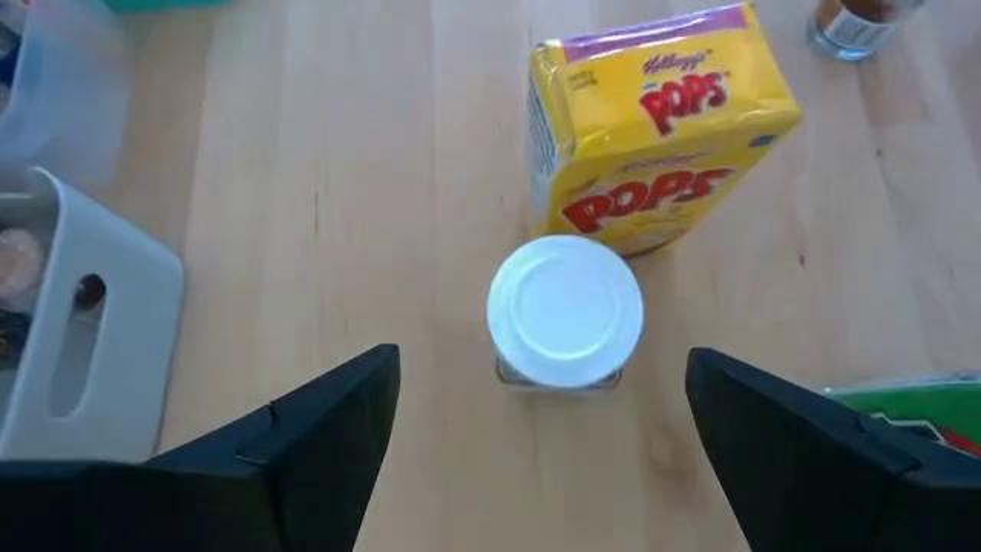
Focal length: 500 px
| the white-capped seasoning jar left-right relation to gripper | Right |
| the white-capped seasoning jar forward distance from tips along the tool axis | 3.4 centimetres |
